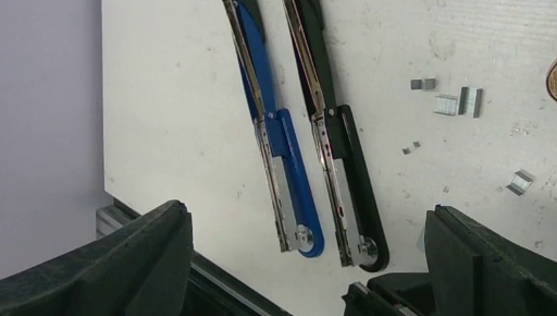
Operator: How far is pixel (x=15, y=177) from me, looking through this camera?
Robot: 76.5 cm
Operator: How far is pixel (x=540, y=101) from me, looking through this camera?
Robot: 30.6 cm
Operator: How far is pixel (x=435, y=89) from me, looking through this camera?
Robot: 36.3 cm
Operator: How far is pixel (x=193, y=163) from me, looking through this camera?
Robot: 63.0 cm
Operator: How far is pixel (x=531, y=228) from me, looking through this camera?
Robot: 32.1 cm
Operator: How far is pixel (x=38, y=193) from me, looking through this camera?
Robot: 79.6 cm
Operator: how far away is pixel (x=200, y=184) from the camera in this shot
Robot: 62.5 cm
